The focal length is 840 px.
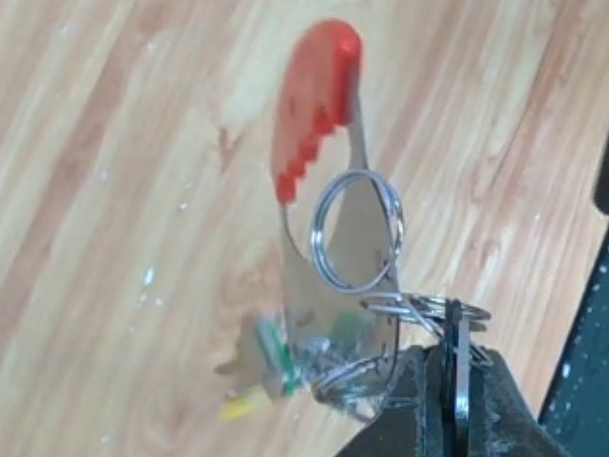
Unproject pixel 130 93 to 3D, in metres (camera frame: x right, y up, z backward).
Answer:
(-0.083, 0.066, -0.440)

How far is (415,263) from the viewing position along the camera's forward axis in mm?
434

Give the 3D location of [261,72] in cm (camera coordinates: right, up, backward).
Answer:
(-2.0, 8.0, -44.4)

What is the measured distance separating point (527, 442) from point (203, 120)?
1.188 ft

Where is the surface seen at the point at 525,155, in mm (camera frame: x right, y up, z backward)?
(120, 40, -443)

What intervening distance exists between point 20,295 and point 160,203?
0.257 ft

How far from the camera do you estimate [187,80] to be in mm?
442

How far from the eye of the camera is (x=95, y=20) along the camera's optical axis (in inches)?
17.50

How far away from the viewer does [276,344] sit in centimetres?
42.8

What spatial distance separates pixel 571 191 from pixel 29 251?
0.907 ft

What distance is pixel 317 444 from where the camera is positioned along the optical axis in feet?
1.385

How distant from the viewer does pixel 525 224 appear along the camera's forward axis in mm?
438

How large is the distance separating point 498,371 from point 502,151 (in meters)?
0.331

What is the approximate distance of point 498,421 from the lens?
102 mm

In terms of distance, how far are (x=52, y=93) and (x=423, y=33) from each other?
7.42 inches

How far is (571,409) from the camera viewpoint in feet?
1.396

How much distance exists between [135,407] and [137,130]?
137mm

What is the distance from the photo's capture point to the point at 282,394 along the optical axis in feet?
1.357
